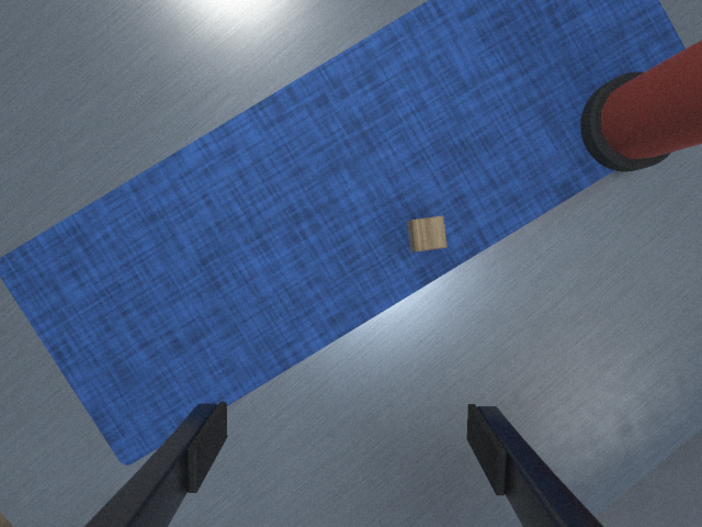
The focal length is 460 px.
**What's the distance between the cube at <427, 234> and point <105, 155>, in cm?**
31.0

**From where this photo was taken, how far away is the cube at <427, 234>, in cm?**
41.4

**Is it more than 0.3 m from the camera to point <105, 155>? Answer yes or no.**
yes

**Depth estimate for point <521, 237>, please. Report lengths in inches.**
17.6

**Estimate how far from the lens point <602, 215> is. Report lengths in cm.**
44.9

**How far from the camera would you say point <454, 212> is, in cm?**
44.4

